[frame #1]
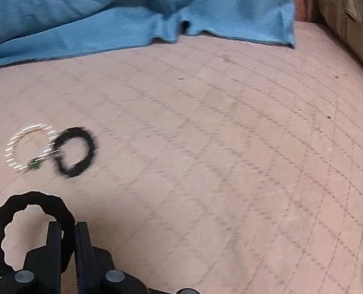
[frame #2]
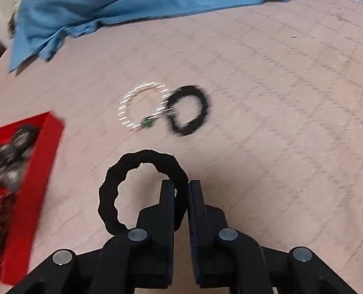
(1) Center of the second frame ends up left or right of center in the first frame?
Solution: Left.
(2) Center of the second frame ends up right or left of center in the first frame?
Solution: Left.
